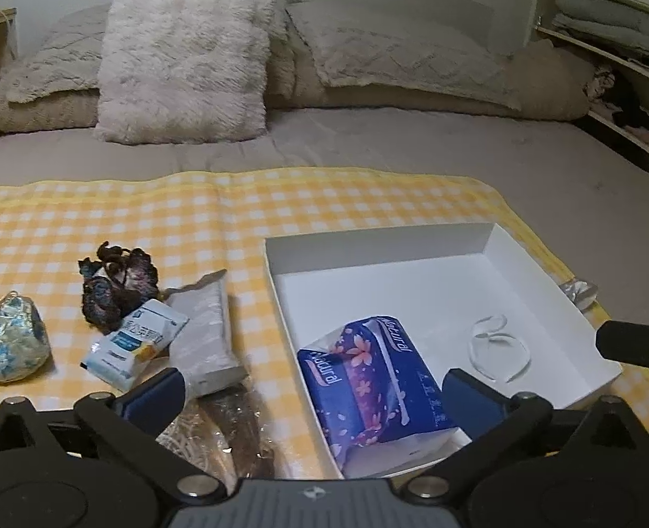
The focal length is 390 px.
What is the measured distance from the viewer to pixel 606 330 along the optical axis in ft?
0.50

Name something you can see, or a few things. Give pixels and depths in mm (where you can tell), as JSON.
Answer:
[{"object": "yellow checked cloth", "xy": [79, 213], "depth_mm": 481}, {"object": "grey packet", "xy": [207, 333], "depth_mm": 321}, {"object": "blue flowered pack", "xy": [367, 370], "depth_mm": 287}, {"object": "white-blue packet", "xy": [136, 344], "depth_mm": 314}, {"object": "clear bag", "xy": [220, 428]}, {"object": "white shallow box", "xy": [377, 234], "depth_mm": 450}]

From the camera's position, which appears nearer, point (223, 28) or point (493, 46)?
point (223, 28)

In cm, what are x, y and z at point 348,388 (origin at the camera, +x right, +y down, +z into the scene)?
(1.8, 9.4, 28.7)

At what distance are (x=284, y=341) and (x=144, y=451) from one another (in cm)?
28.3

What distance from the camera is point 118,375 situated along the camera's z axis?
0.29m

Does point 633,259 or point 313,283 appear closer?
point 313,283

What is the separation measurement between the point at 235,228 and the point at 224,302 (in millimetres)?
175

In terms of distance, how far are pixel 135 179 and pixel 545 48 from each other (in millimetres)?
1565

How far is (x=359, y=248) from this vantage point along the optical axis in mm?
452

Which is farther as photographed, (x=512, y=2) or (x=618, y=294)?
(x=512, y=2)

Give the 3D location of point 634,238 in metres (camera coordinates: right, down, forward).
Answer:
(0.679, -0.064, 0.655)

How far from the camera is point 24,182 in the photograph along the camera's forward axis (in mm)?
519

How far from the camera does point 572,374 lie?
0.36 m

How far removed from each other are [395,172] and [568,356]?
442 millimetres

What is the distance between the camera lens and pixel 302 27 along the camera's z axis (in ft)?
3.09

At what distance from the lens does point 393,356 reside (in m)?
0.28

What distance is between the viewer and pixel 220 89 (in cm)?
67.4
